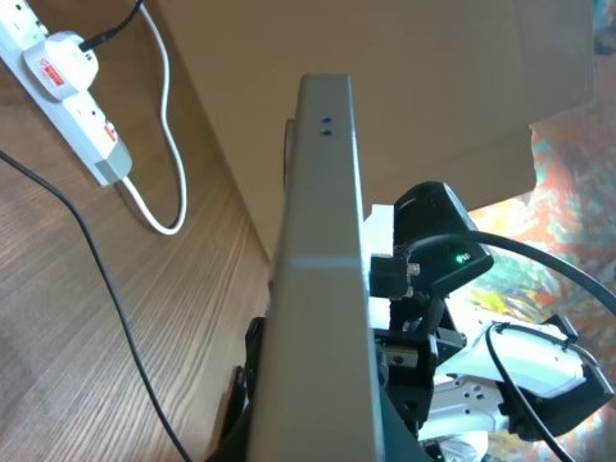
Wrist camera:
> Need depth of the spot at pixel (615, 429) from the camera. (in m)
That's 3.246 meters.
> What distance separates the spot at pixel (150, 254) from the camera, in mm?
It's about 518 millimeters away.
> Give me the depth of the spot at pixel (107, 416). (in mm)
Depth: 371 millimeters.
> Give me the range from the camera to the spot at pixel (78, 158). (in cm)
That's 43.6 centimeters.
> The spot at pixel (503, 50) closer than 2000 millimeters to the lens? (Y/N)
Y
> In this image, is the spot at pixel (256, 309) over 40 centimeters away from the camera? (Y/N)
Y
